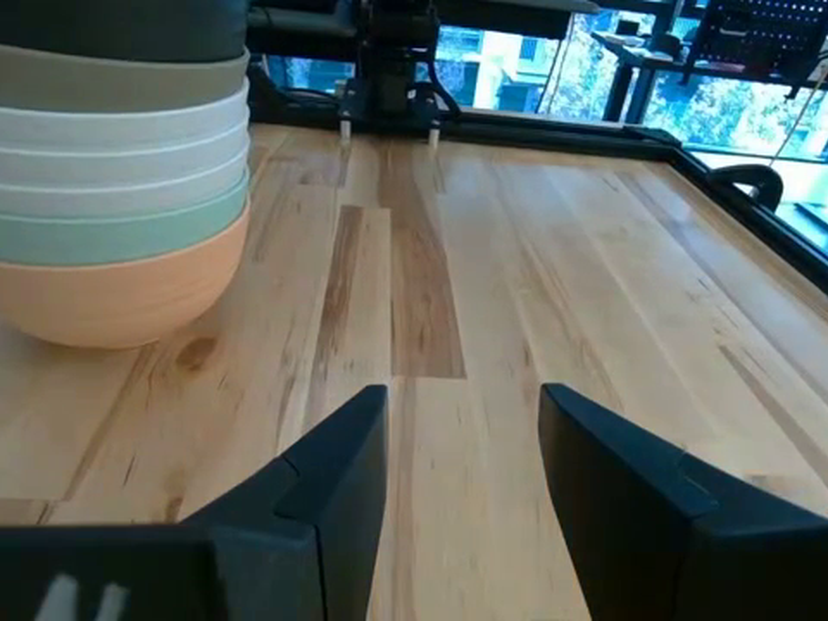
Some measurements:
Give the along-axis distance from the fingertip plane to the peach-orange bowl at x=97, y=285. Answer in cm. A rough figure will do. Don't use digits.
fourteen centimetres
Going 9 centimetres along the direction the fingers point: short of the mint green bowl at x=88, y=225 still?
yes
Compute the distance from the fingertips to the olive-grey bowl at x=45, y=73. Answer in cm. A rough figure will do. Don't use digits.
twenty centimetres
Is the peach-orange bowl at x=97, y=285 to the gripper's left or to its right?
left
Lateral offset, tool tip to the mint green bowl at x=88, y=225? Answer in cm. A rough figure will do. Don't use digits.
fifteen centimetres to the left
